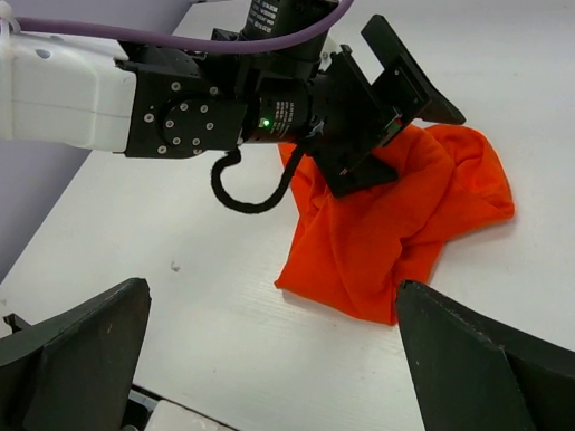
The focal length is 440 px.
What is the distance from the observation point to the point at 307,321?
444 millimetres

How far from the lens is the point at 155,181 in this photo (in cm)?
63.8

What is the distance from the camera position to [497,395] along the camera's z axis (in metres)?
0.080

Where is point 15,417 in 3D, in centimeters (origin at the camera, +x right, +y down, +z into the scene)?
(-4.7, 3.5, 7.2)

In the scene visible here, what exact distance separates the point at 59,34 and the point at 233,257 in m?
0.323

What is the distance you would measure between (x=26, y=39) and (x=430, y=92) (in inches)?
10.86

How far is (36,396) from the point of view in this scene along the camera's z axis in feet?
0.257

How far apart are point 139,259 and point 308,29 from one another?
39.0 centimetres

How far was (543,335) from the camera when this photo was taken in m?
0.372

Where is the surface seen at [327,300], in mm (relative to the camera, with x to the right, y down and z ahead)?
(40, 85, 436)

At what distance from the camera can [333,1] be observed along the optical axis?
0.288 m

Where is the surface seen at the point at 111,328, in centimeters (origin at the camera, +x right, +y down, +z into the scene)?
(-4.7, 3.0, 11.4)

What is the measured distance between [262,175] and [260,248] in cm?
11.1

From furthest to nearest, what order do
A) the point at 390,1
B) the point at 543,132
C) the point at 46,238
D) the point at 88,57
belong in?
the point at 390,1 → the point at 46,238 → the point at 543,132 → the point at 88,57

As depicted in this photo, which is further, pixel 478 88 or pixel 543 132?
pixel 478 88

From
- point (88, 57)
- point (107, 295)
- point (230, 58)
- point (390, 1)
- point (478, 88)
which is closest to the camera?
point (107, 295)

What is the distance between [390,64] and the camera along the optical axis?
365 millimetres

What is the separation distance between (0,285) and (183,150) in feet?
1.691

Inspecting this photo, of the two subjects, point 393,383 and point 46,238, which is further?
point 46,238

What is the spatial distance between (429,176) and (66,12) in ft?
2.089

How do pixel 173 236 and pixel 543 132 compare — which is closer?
pixel 543 132

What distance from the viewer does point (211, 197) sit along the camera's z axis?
0.584 m

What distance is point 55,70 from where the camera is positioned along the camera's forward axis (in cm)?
22.4
